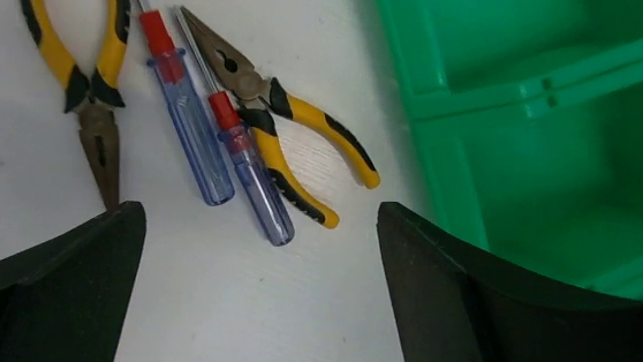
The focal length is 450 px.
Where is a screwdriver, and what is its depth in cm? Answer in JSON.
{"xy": [263, 193], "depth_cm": 27.8}
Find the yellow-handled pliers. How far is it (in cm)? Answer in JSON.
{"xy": [259, 95], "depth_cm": 27.4}
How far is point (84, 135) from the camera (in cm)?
25.9
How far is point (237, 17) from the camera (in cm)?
27.8
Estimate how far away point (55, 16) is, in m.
0.258
